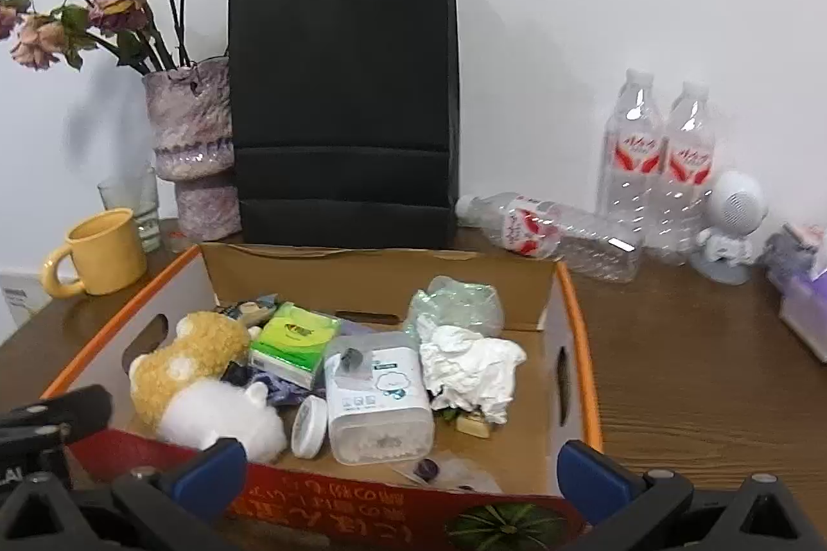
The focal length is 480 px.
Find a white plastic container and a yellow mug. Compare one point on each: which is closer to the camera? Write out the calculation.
White plastic container: at (379, 410), depth ≈ 28.1 cm
Yellow mug: at (104, 248), depth ≈ 47.6 cm
Depths: 28.1 < 47.6
Closer to the camera: white plastic container
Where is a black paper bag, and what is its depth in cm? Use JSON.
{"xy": [343, 74], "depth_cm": 44.4}
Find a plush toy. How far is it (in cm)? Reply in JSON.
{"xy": [211, 341], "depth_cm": 31.6}
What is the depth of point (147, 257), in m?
0.580
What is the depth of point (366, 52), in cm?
42.7
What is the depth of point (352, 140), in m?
0.482
